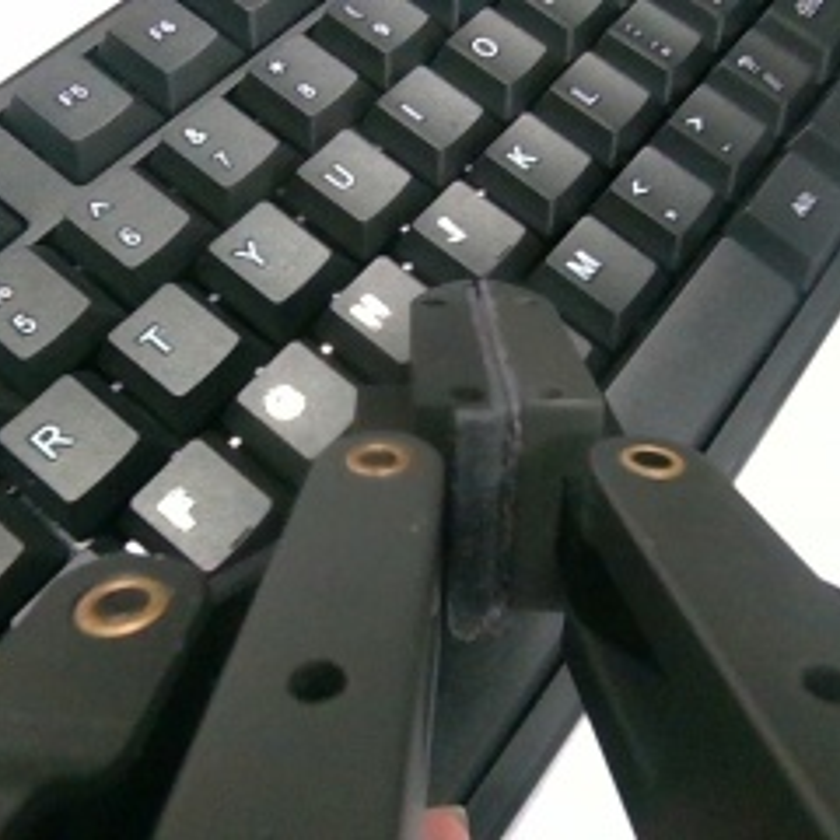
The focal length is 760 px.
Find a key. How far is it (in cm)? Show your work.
Location: (117, 260)
Edges: (87, 204), (177, 271)
Span in pixels = sqrt((177 - 87)**2 + (271 - 204)**2) = 112 px
Actual span ~ 1.6 cm
Distance from the camera = focal length * actual span / span in pixels = 760 * 1.6 / 112 = 10.9 cm
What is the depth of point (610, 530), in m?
0.067
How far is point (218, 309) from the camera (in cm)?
11.0
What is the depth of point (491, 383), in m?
0.078
